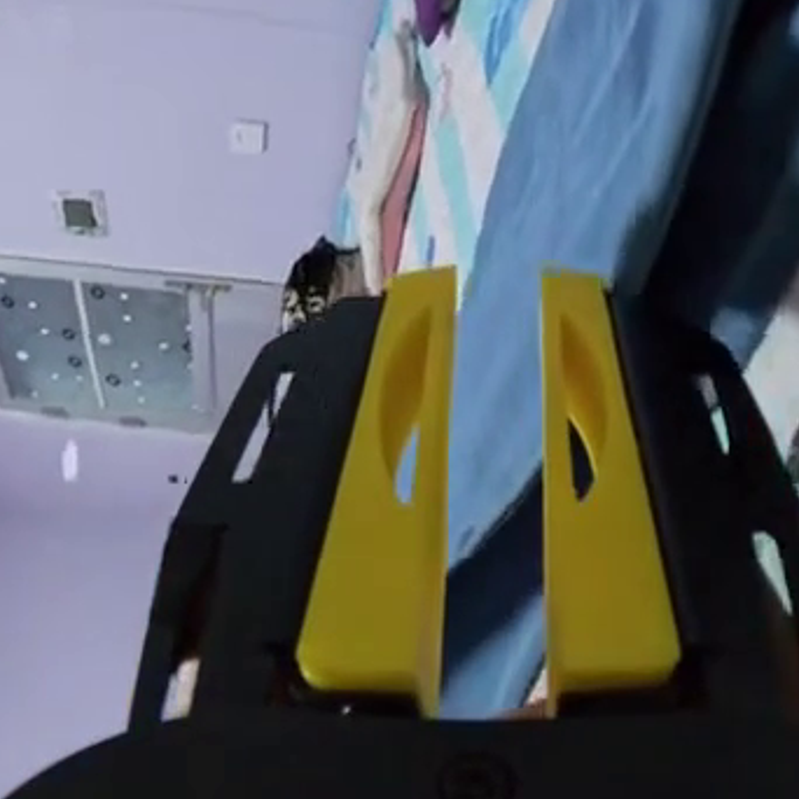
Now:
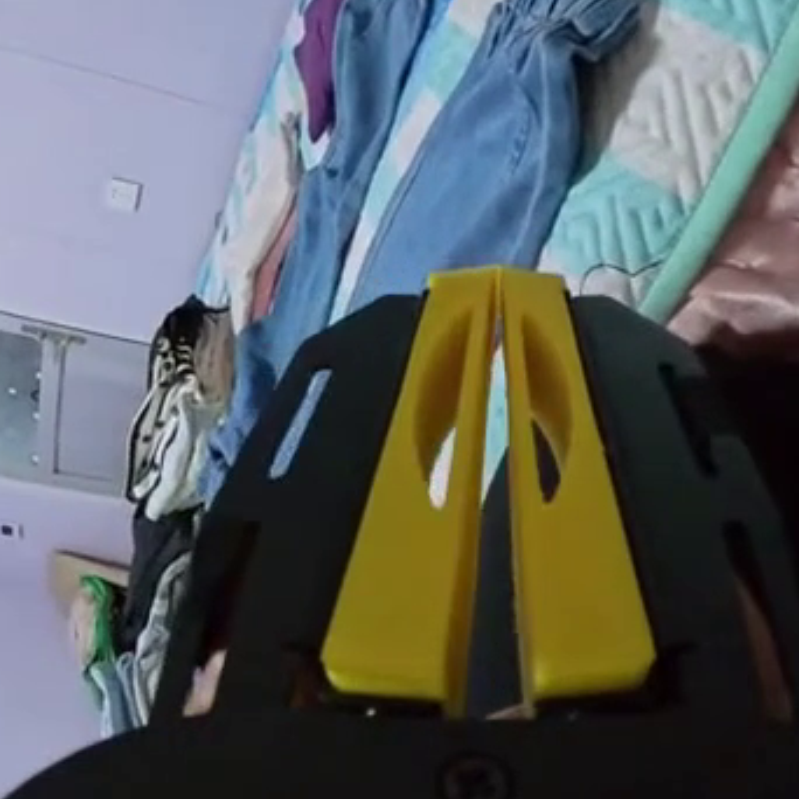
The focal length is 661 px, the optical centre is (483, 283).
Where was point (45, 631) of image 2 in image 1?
hidden
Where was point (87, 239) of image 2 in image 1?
[219, 185]
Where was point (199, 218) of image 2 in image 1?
[333, 148]
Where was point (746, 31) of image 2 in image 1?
out of view
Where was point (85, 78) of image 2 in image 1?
[189, 19]
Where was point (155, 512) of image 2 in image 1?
hidden
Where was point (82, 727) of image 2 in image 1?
hidden
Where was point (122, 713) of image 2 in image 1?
hidden
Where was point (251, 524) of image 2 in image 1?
on the gripper
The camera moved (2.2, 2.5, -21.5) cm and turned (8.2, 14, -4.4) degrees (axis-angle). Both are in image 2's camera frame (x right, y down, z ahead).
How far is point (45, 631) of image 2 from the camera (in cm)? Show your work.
Match in image 1: hidden, so can't triangulate
Estimated depth ~ 288.6 cm
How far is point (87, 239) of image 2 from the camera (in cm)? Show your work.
Match in image 1: (219, 185)
Lens distortion: too large to triangulate
Estimated depth ~ 219.3 cm
